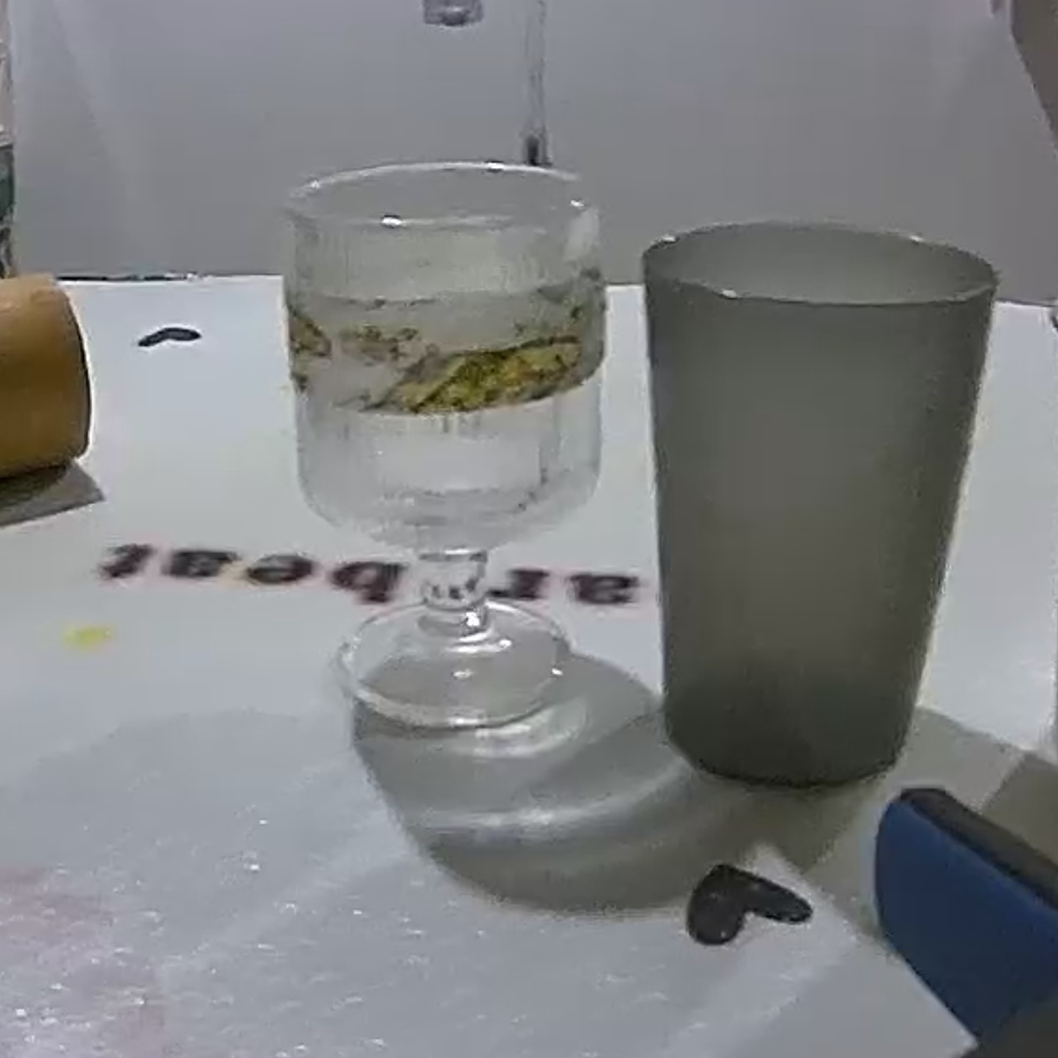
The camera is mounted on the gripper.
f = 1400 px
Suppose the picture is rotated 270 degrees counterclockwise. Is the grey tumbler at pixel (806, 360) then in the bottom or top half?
Bottom
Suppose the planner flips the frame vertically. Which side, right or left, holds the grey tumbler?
Right
